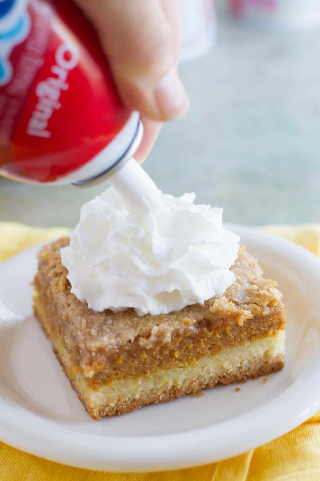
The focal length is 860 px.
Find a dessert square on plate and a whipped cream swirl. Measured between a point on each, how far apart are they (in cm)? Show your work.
Dessert square on plate: at (160, 341), depth ≈ 27.8 cm
Whipped cream swirl: at (148, 254), depth ≈ 28.9 cm
Gap in the image plane ≈ 2.8 cm
Depth gap = 28.9 - 27.8 = 1.1 cm
Total distance = sqrt(gap in the image plane^2 + depth gap^2) = sqrt(2.8^2 + 1.1^2) = 3.0 cm
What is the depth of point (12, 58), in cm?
21.8
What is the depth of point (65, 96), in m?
0.227
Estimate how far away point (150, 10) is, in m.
0.227
